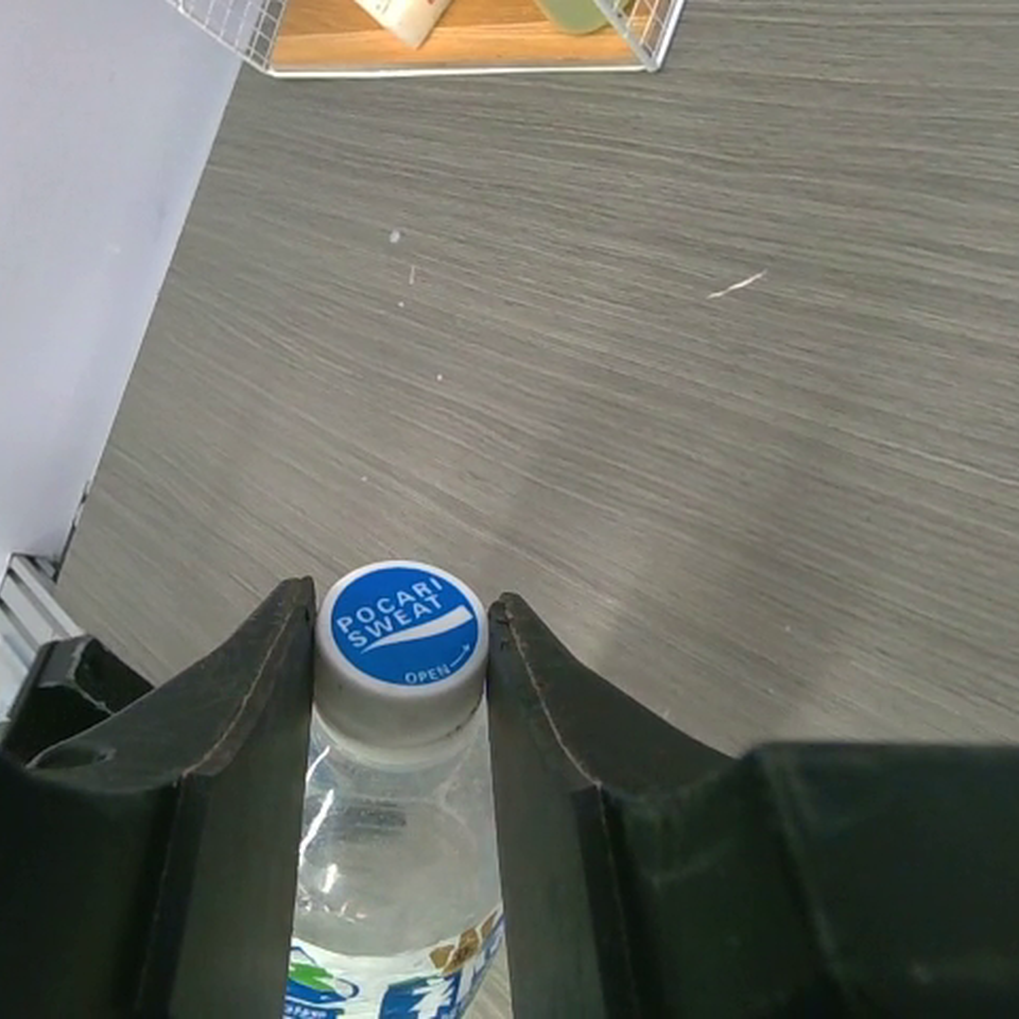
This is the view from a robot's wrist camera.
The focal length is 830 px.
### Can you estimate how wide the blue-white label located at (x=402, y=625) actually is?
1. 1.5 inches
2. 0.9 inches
2

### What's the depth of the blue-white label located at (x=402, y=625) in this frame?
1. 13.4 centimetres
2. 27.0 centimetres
1

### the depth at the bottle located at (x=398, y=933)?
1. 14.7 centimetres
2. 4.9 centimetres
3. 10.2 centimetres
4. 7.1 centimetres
1

